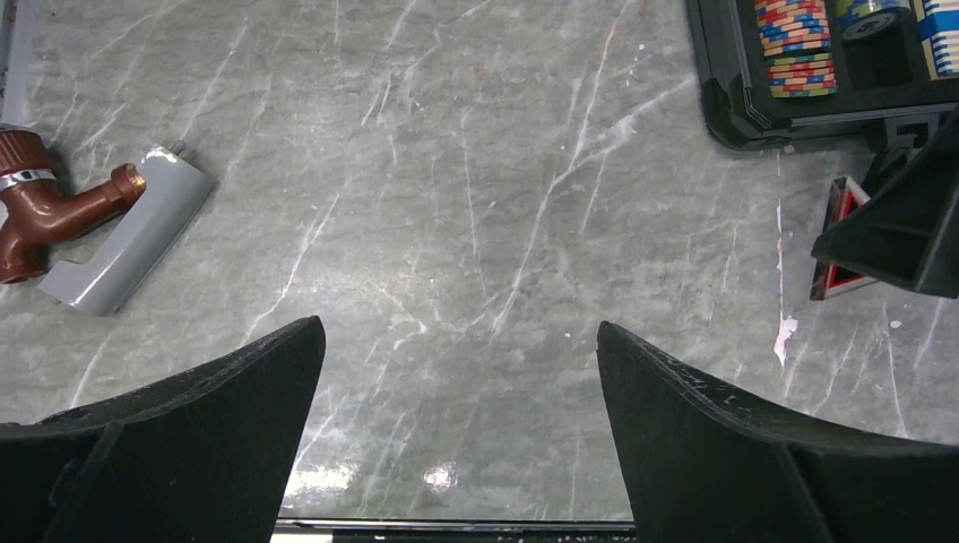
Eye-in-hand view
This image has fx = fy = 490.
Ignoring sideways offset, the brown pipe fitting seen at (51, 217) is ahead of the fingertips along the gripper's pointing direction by 4.7 inches.
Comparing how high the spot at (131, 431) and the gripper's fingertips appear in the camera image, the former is lower.
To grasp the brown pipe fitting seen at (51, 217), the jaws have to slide left.
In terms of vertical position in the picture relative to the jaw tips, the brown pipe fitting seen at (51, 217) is further up.
